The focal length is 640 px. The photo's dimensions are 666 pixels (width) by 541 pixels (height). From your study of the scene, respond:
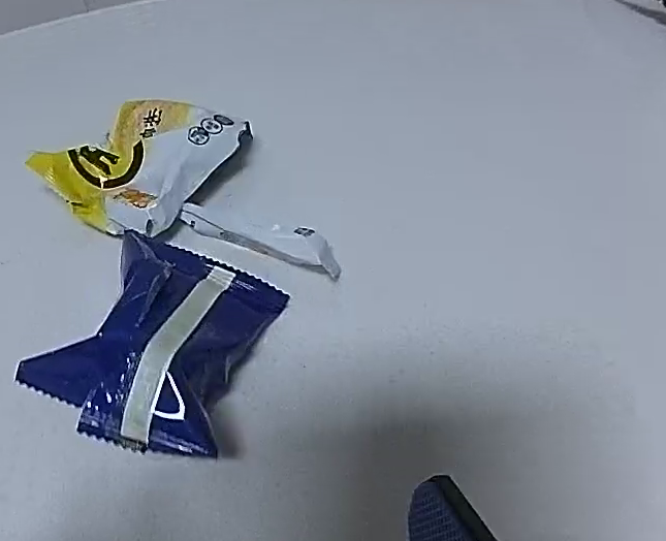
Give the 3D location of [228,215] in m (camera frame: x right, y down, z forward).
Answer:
(-0.044, -0.024, 0.268)

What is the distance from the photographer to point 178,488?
0.194m

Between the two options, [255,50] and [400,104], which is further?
[255,50]

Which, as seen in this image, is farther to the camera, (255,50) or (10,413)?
(255,50)

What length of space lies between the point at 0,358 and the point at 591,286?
24.1 centimetres

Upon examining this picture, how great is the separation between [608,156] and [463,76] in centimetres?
9.5

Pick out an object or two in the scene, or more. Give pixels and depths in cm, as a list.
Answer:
- crumpled dark blue wrapper (158, 363): 18.2 cm
- white counter (518, 282): 24.9 cm

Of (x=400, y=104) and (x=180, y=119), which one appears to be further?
(x=400, y=104)

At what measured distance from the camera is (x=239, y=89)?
345 mm

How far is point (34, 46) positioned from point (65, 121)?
121 mm

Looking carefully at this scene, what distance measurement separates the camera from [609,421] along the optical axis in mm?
207

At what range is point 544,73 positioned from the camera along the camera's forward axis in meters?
0.350

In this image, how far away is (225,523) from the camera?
18.6 cm

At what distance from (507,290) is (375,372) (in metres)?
0.065

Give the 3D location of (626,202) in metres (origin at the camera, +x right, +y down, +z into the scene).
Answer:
(0.141, -0.033, 0.279)

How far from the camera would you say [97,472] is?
0.645 feet

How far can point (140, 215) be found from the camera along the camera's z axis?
0.251 metres

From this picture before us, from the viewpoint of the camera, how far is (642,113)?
1.072 feet
